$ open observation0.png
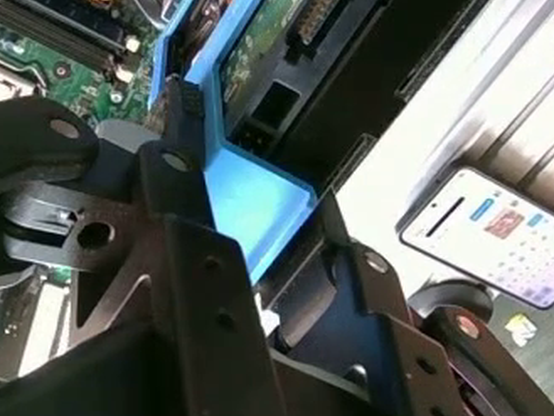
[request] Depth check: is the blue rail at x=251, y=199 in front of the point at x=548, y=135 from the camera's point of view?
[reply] yes
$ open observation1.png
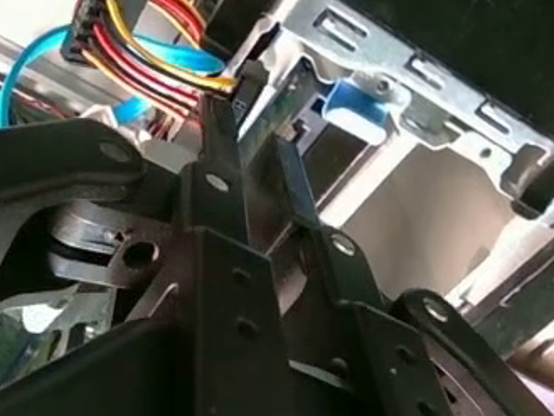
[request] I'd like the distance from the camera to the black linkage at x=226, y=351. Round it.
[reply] roughly 8 centimeters
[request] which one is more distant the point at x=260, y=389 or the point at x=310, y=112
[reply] the point at x=310, y=112
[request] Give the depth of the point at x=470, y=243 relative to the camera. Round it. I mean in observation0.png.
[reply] roughly 53 centimeters
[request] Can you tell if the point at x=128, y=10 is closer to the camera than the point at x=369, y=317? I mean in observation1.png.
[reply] no
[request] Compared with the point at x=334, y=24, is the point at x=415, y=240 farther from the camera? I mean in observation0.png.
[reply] yes
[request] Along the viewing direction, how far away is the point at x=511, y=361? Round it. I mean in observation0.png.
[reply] roughly 12 centimeters
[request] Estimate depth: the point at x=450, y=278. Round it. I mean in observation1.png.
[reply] roughly 24 centimeters
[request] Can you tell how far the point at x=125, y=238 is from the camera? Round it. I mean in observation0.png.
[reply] roughly 11 centimeters
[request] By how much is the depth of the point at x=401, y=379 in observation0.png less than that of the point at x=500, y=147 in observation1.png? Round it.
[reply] 9 centimeters
